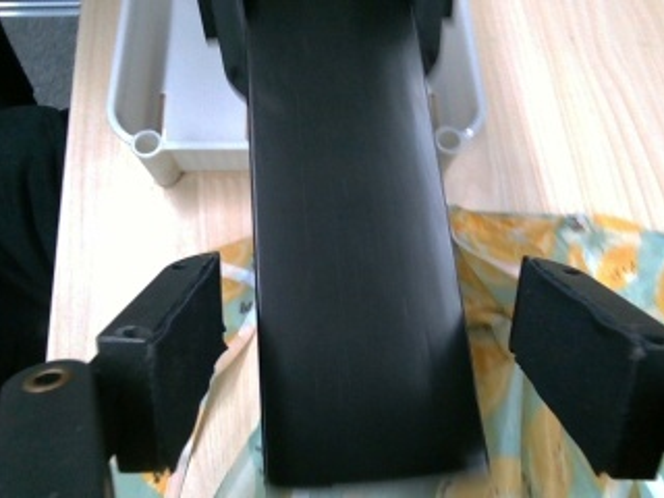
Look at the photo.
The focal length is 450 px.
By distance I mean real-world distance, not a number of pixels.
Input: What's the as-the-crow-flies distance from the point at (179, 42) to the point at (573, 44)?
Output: 10.9 inches.
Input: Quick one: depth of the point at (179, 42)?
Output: 11.8 inches.
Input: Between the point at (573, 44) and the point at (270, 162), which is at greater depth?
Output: The point at (573, 44).
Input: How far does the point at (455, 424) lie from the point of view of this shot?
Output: 3.4 inches.
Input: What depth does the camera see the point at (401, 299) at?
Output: 3.6 inches.
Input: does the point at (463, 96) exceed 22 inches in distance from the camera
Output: No.
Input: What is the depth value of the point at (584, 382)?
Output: 3.0 inches.
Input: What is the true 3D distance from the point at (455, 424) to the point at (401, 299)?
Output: 1.0 inches.
